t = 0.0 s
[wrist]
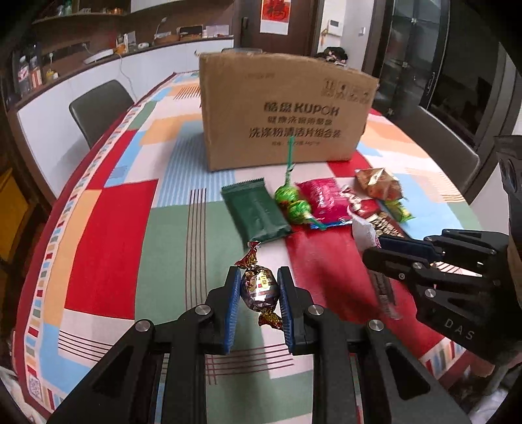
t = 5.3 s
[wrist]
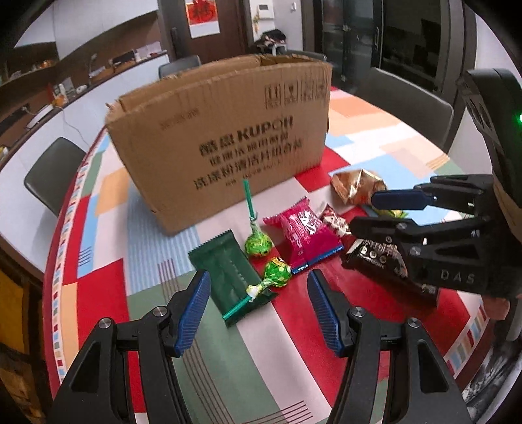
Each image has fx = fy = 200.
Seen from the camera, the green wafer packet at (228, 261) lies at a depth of 0.190 m.
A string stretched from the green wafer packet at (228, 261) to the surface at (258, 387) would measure 0.123 m.
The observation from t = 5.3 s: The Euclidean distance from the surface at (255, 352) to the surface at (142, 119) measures 0.207 m.
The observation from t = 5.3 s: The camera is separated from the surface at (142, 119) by 0.118 m.
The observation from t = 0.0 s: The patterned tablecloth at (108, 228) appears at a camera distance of 0.191 m.
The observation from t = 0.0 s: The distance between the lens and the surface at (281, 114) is 0.212 m.
